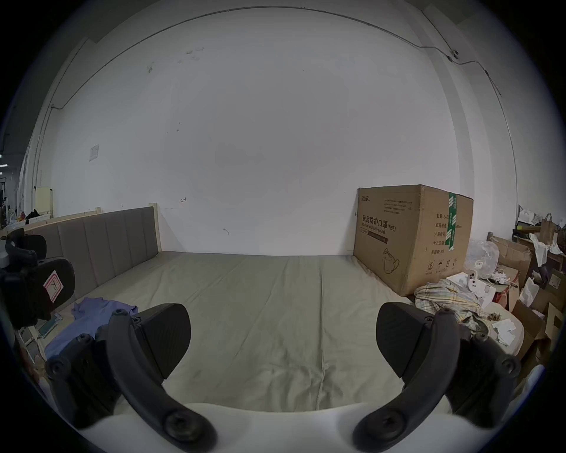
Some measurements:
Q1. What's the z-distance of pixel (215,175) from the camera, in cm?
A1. Looks like 105.3 centimeters.

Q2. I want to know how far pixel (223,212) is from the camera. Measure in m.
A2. Close to 1.101 meters.

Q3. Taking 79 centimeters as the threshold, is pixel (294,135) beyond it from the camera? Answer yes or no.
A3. yes

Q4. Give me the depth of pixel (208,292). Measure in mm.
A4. It's roughly 638 millimeters from the lens.

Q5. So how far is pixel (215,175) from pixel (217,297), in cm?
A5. roughly 80.2 centimeters

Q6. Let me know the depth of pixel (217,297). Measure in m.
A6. About 0.606 meters from the camera.

